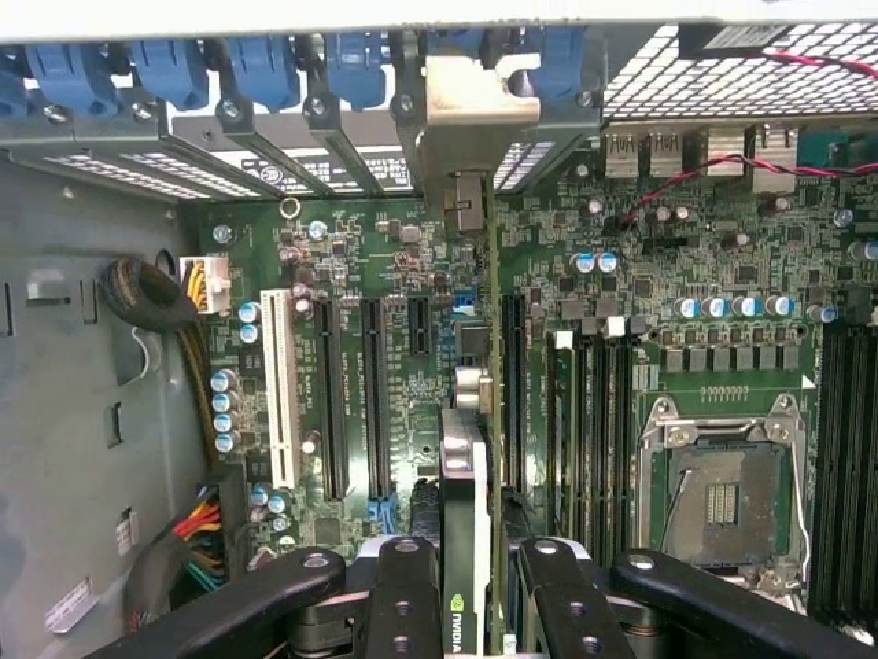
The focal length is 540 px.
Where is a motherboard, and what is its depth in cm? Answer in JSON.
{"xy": [413, 342], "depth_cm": 23.1}
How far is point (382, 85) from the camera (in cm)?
11.5
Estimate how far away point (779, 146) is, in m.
0.202
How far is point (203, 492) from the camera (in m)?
0.222
